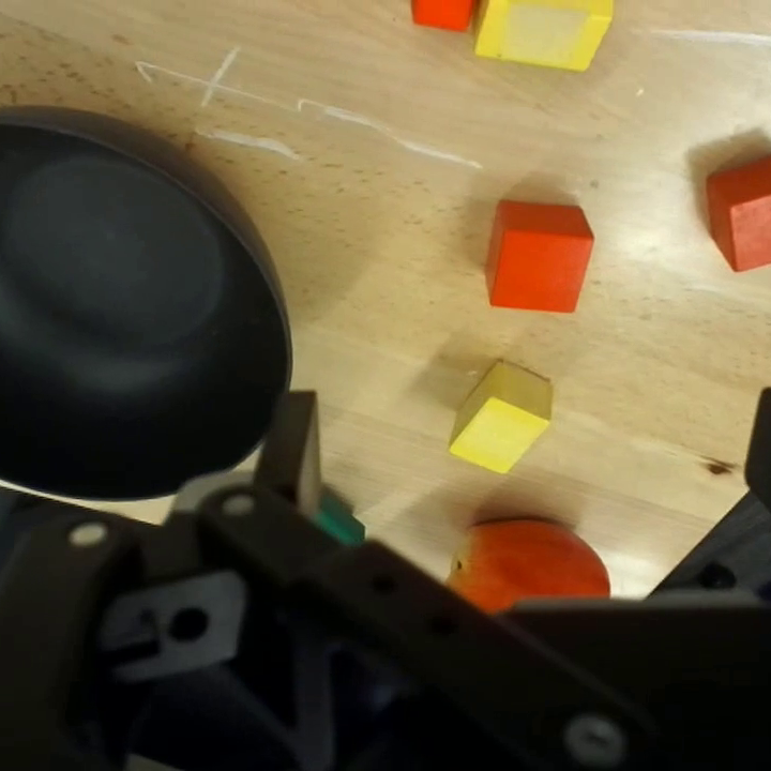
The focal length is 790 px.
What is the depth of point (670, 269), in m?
0.35
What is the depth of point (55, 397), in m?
0.37
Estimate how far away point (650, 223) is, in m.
0.34
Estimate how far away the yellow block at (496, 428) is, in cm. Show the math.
True span ≈ 5.2 cm
Edges: (474, 461), (533, 373)
Span in pixels = sqrt((533 - 474)^2 + (461 - 373)^2) = 106 px
Distance from the camera = focal length * true span / span in pixels = 790 * 5.2 / 106 = 38.8 cm
